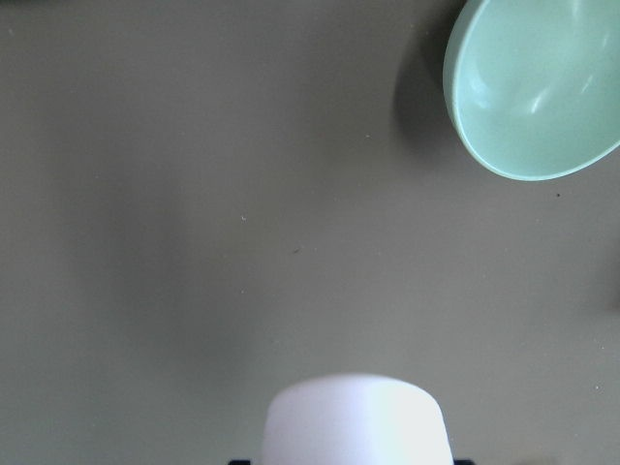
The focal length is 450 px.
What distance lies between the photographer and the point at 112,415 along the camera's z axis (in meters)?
0.40

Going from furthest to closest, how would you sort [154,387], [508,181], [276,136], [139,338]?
1. [154,387]
2. [139,338]
3. [508,181]
4. [276,136]

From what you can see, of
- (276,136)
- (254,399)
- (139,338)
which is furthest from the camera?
(254,399)

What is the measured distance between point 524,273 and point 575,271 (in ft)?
0.17

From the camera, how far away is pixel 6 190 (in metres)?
0.28

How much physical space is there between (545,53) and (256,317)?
0.28m

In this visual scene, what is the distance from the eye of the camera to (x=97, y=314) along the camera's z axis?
344mm

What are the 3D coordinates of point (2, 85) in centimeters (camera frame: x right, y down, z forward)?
(-17.5, -8.2, 25.2)

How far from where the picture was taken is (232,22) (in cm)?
25.4

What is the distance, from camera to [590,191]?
0.36 metres

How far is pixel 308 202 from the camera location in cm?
32.2

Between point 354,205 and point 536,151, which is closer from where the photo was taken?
point 536,151

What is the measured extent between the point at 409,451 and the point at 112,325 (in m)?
0.29

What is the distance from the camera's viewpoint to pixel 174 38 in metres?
0.25

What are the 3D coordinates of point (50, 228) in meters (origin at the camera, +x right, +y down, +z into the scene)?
(-0.175, -0.002, 0.301)

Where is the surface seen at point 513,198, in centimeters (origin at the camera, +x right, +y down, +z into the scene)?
(15.8, -2.6, 34.8)

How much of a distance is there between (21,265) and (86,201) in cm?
7.2

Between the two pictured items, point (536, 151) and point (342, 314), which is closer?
point (536, 151)

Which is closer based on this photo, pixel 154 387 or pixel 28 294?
pixel 28 294

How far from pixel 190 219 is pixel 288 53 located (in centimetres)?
13.0

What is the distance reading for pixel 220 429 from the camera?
0.44m

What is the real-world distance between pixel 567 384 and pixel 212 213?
0.43m

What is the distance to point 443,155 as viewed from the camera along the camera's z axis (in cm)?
31.9
